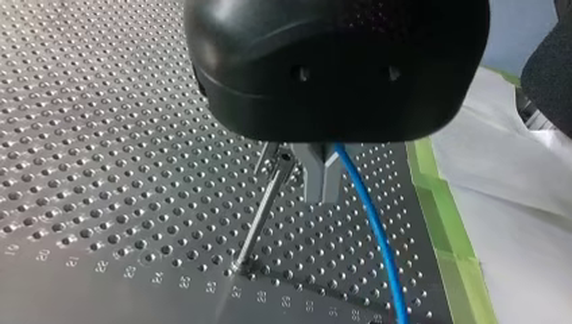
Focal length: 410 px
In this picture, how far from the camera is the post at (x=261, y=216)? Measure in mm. 290 millimeters.
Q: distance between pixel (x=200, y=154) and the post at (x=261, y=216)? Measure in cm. 14.7 centimeters.
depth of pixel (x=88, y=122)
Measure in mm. 394 millimeters.
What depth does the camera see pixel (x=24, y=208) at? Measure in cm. 31.2 centimeters.
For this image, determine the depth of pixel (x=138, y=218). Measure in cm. 33.6 centimeters.
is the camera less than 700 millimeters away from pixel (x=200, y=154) Yes.
